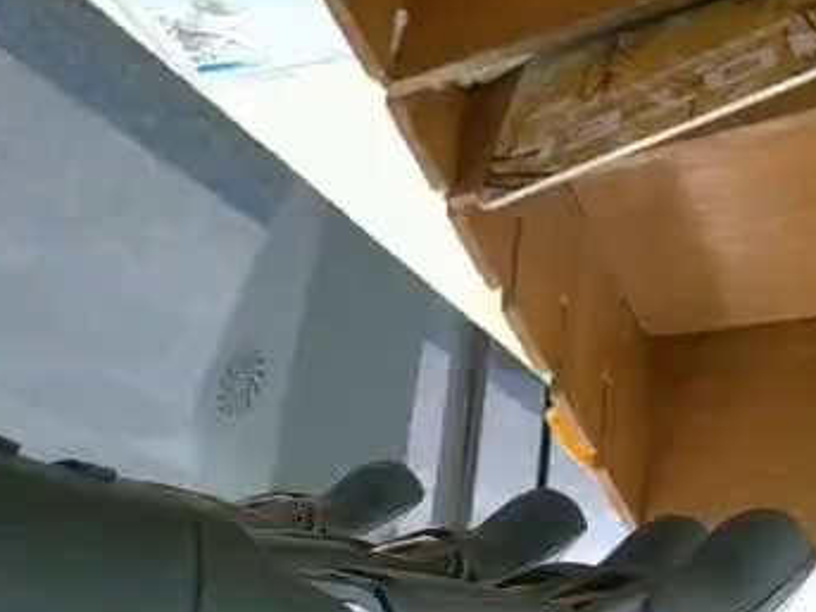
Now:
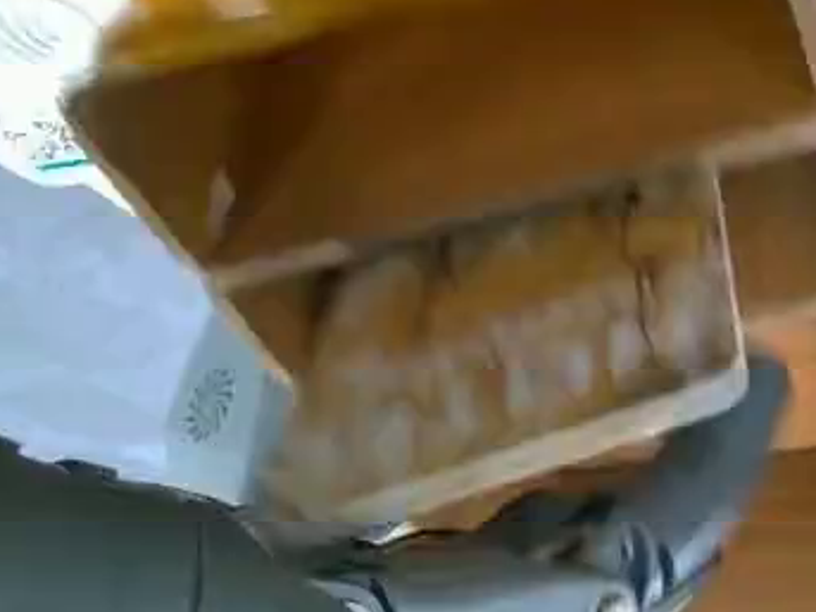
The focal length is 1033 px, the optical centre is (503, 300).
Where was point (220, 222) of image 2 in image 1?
[398, 44]
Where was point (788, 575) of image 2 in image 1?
out of view
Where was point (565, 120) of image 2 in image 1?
out of view
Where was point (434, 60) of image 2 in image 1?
out of view
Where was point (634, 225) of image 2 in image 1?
out of view
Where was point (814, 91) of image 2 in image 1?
out of view
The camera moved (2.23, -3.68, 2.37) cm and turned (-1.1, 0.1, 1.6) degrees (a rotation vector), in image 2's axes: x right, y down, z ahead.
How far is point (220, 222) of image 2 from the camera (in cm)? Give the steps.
Same point in image 1: (398, 44)
Lens distortion: small
With the camera's turn undone = (398, 44) rotated by (1.1, -0.1, -1.6) degrees = (388, 26)
Disparity in y = 26 − 222 = -196 px
Pixels from centre = 26 − 300 = -274 px
Depth = (focal length × move down − pixels from centre × move ahead) ÷ disparity = (1033 × (-3.68) − (-274) × 2.37) ÷ (-196) = (-3801.44 − (-649.38)) ÷ (-196) = -3152.06 ÷ (-196) = 16.1 cm
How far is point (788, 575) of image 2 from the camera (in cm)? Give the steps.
Same point in image 1: out of view, so can't triangulate
Estimated depth ≈ 20.9 cm
